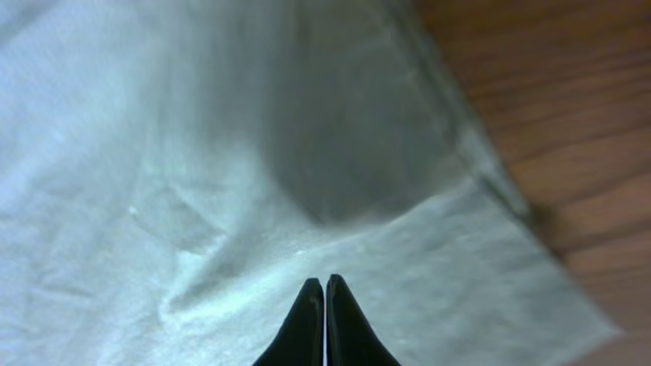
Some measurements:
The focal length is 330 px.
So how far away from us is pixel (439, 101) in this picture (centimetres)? 13.4
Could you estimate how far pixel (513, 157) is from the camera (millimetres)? 140
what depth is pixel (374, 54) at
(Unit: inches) 5.1
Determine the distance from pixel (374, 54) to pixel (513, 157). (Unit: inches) 2.9
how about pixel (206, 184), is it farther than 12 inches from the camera no
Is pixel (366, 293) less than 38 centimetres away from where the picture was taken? yes
